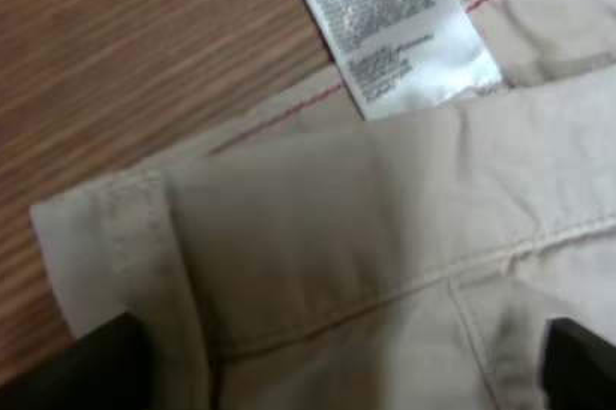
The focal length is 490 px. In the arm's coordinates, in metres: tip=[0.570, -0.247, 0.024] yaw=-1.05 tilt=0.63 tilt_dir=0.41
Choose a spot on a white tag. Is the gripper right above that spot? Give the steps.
White tag: pixel (414, 59)
Going straight down, the gripper lands at: (344, 325)
Offset right in the picture ≈ 0.018 m
Offset up in the picture ≈ 0.067 m
Picture right, in the arm's axes = (cos(yaw), sin(yaw)) = (cos(-1.05), sin(-1.05)) = (0.498, -0.867)
Picture up, in the arm's axes = (-sin(yaw), cos(yaw)) = (0.867, 0.498)
Move = offset right × picture right + offset up × picture up = 0.018 × (0.498, -0.867) + 0.067 × (0.867, 0.498) = (0.067, 0.018) m
New position = tip + move = (0.570, -0.247) + (0.067, 0.018) = (0.637, -0.229) m
Distance to move = √(0.067² + 0.018²) = 0.069 m
Lined up (within 0.02 m)? 0.069 ≥ 0.02, so no
